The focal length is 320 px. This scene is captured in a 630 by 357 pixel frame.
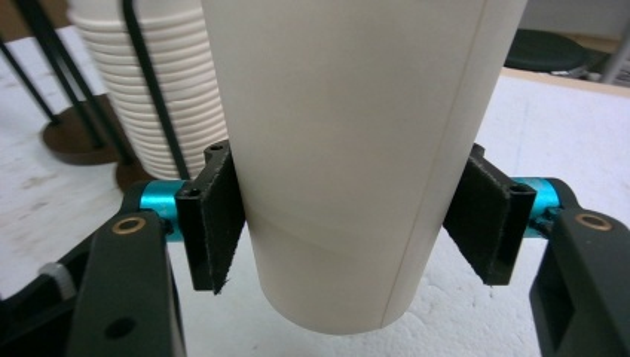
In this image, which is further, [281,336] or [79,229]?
[79,229]

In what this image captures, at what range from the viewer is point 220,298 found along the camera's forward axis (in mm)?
153

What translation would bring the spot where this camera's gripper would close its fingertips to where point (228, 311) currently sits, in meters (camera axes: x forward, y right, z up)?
(0.035, -0.049, -0.055)

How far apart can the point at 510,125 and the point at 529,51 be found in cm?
82.0

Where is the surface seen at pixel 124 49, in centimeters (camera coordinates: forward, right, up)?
(14.7, -8.7, 5.9)

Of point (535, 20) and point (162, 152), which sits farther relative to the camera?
point (535, 20)

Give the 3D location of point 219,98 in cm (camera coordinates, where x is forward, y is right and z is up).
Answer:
(18.5, -5.5, 4.5)

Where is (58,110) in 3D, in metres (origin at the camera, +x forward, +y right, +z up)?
(0.304, -0.243, 0.064)

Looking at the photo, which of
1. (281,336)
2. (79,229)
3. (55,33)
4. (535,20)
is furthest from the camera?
(535,20)

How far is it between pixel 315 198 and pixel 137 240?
0.036 meters

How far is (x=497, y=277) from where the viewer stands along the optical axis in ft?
0.271

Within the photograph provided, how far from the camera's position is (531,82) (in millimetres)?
310

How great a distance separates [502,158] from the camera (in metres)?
0.226

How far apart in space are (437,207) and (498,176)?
0.018 meters

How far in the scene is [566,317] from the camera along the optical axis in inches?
2.44

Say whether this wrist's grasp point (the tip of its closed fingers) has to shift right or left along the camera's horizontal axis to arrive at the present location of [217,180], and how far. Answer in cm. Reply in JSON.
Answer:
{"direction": "left", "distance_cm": 3.4}

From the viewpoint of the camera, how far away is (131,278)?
54mm

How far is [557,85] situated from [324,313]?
0.335 m

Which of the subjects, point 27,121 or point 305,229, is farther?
point 27,121

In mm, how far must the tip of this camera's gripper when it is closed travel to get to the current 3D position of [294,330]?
68

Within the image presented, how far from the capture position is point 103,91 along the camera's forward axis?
1.097ft

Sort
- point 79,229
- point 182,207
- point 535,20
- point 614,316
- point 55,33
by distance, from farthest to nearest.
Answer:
point 535,20, point 79,229, point 55,33, point 182,207, point 614,316

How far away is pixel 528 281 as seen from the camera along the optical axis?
15.2 cm

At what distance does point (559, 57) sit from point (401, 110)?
41.69 inches

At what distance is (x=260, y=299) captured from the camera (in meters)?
0.152

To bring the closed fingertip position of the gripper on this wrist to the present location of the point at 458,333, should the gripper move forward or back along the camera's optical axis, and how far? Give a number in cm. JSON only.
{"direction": "forward", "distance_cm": 2.3}

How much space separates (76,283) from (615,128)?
33.9cm
